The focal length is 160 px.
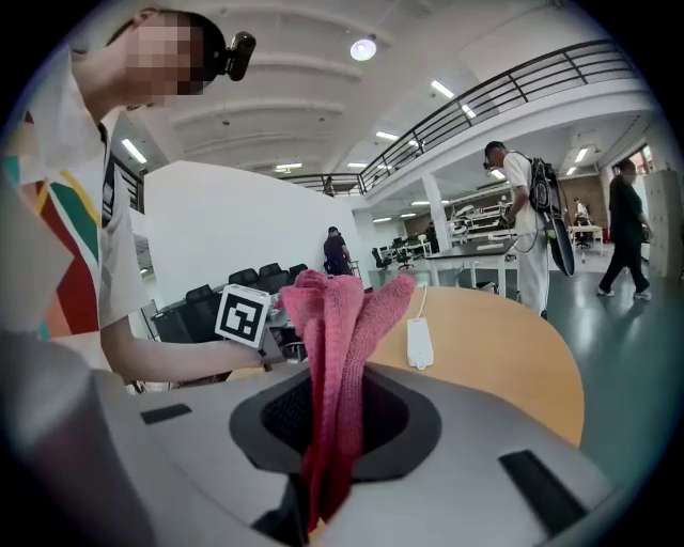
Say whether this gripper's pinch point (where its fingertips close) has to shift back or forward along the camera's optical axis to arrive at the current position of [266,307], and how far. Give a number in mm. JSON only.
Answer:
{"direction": "forward", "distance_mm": 86}

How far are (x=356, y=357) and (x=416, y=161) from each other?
4847 millimetres

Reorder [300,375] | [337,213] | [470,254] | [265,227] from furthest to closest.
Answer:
[337,213] > [265,227] > [470,254] > [300,375]

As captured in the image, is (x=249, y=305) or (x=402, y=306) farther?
(x=249, y=305)

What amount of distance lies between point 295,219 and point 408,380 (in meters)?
3.13

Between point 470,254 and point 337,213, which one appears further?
point 337,213

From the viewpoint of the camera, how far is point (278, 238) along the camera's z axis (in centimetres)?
261.5

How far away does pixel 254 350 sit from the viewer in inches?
7.59

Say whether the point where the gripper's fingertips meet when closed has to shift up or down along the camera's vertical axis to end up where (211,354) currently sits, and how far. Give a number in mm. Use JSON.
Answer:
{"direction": "down", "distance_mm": 49}

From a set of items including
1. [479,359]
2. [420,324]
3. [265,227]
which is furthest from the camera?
[265,227]

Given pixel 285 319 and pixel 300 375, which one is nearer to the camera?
pixel 300 375

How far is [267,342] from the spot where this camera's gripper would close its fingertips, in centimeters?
12.5

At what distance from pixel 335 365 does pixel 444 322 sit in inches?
20.47

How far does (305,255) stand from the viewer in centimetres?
291.9

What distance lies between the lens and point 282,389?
0.06m

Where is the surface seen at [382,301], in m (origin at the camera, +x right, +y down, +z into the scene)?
(0.027, 0.014, 0.100)

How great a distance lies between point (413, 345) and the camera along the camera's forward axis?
404 mm

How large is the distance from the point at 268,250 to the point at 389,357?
255.3cm

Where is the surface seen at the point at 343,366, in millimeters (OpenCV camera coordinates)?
(2, 50, 85)

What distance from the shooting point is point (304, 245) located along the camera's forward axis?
2.92 m

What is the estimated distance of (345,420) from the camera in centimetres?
7.5

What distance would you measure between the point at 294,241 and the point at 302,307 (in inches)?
113.91

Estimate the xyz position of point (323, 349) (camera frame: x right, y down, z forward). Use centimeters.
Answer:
(-0.9, 4.0, 8.6)

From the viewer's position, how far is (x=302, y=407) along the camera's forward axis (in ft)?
0.24

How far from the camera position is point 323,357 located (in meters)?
0.09

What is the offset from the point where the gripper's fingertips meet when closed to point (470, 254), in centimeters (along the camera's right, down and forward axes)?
(127.3, -29.1, 119.4)
